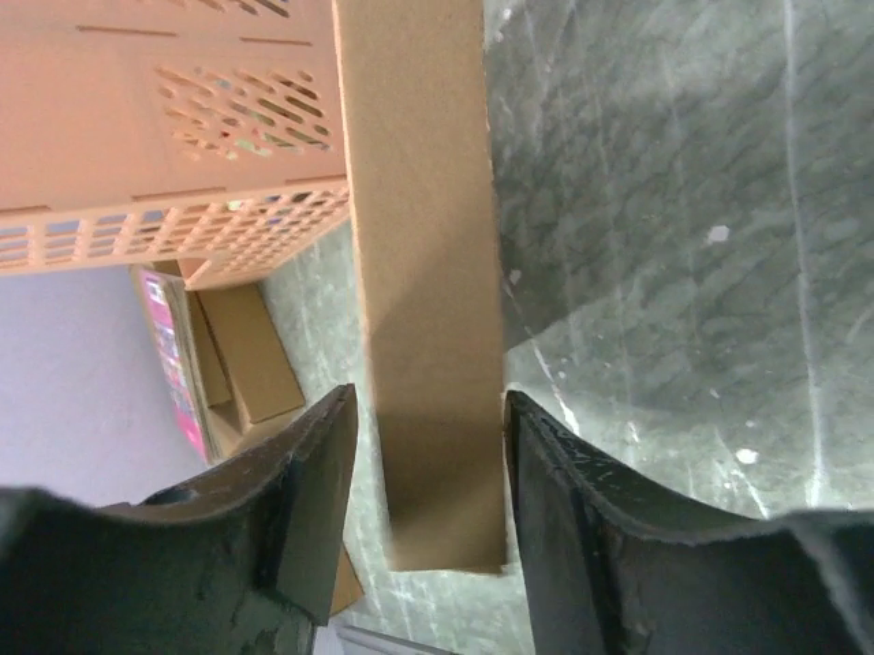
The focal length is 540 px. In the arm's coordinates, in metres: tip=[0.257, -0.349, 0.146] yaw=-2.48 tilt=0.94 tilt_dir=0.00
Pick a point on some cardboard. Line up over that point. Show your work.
Cardboard: at (411, 55)
Going straight down, the gripper lands at: (669, 301)
Error right in the image: about 0.002 m
Error up in the image: about 0.086 m
Image right, in the arm's axes = (cos(yaw), sin(yaw)) = (cos(-2.48), sin(-2.48)) = (-0.789, -0.614)
Image up, in the arm's axes = (-sin(yaw), cos(yaw)) = (0.614, -0.789)
Move = error right * image right + error up * image up = 0.002 * (-0.789, -0.614) + 0.086 * (0.614, -0.789) = (0.051, -0.069) m
New position = tip + move = (0.257, -0.349) + (0.051, -0.069) = (0.308, -0.418) m
Distance to move = sqrt(0.051^2 + (-0.069)^2) = 0.086 m
Lined up already (within 0.02 m)? 0.086 >= 0.02, so no
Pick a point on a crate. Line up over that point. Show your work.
Crate: at (171, 128)
Going straight down, the gripper lands at: (669, 301)
Error right in the image: about -0.198 m
Error up in the image: about 0.074 m
Image right, in the arm's axes = (cos(yaw), sin(yaw)) = (cos(-2.48), sin(-2.48)) = (-0.789, -0.614)
Image up, in the arm's axes = (-sin(yaw), cos(yaw)) = (0.614, -0.789)
Move = error right * image right + error up * image up = -0.198 * (-0.789, -0.614) + 0.074 * (0.614, -0.789) = (0.202, 0.063) m
New position = tip + move = (0.257, -0.349) + (0.202, 0.063) = (0.459, -0.286) m
Distance to move = sqrt(0.202^2 + 0.063^2) = 0.212 m
Lined up already (within 0.02 m)? 0.212 >= 0.02, so no
